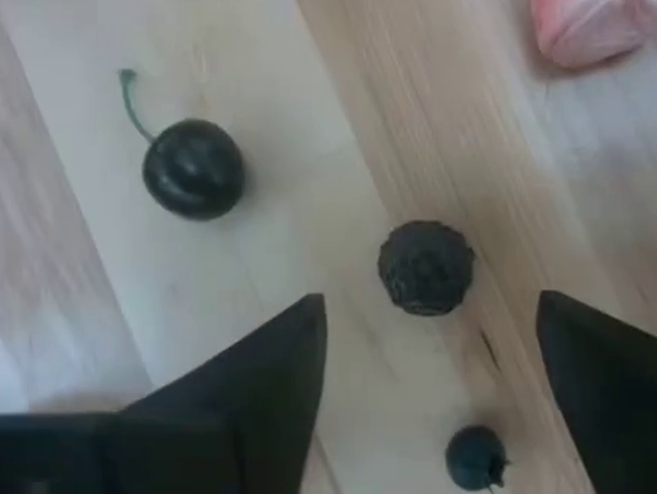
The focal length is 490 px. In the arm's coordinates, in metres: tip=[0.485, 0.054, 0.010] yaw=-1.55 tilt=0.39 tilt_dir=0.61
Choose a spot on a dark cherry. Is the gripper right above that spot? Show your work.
Dark cherry: pixel (192, 167)
Spot straight below the gripper: (435, 304)
Error right in the picture ~ -0.059 m
Error up in the picture ~ 0.032 m
Picture right, in the arm's axes = (cos(yaw), sin(yaw)) = (cos(-1.55), sin(-1.55)) = (0.021, -1.000)
Picture up, in the arm's axes = (-sin(yaw), cos(yaw)) = (1.000, 0.021)
Move = error right * picture right + error up * picture up = -0.059 * (0.021, -1.000) + 0.032 * (1.000, 0.021) = (0.031, 0.060) m
Goal = tip + move = (0.485, 0.054) + (0.031, 0.060) = (0.516, 0.114) m
Distance to move = sqrt(0.031**2 + 0.060**2) = 0.068 m
Lined up (within 0.02 m)? 0.068 >= 0.02, so no
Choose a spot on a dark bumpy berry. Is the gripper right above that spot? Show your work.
Dark bumpy berry: pixel (426, 268)
Spot straight below the gripper: (435, 304)
Error right in the picture ~ -0.002 m
Error up in the picture ~ 0.009 m
Picture right, in the arm's axes = (cos(yaw), sin(yaw)) = (cos(-1.55), sin(-1.55)) = (0.021, -1.000)
Picture up, in the arm's axes = (-sin(yaw), cos(yaw)) = (1.000, 0.021)
Move = error right * picture right + error up * picture up = -0.002 * (0.021, -1.000) + 0.009 * (1.000, 0.021) = (0.009, 0.002) m
Goal = tip + move = (0.485, 0.054) + (0.009, 0.002) = (0.494, 0.056) m
Distance to move = sqrt(0.009**2 + 0.002**2) = 0.009 m
Lined up (within 0.02 m)? 0.009 < 0.02, so yes
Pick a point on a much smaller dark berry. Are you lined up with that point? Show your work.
Much smaller dark berry: pixel (474, 457)
Spot straight below the gripper: (435, 304)
Error right in the picture ~ 0.009 m
Error up in the picture ~ -0.037 m
Picture right, in the arm's axes = (cos(yaw), sin(yaw)) = (cos(-1.55), sin(-1.55)) = (0.021, -1.000)
Picture up, in the arm's axes = (-sin(yaw), cos(yaw)) = (1.000, 0.021)
Move = error right * picture right + error up * picture up = 0.009 * (0.021, -1.000) + (-0.037) * (1.000, 0.021) = (-0.037, -0.010) m
Goal = tip + move = (0.485, 0.054) + (-0.037, -0.010) = (0.448, 0.044) m
Distance to move = sqrt((-0.037)**2 + (-0.010)**2) = 0.038 m
Lined up (within 0.02 m)? 0.038 >= 0.02, so no
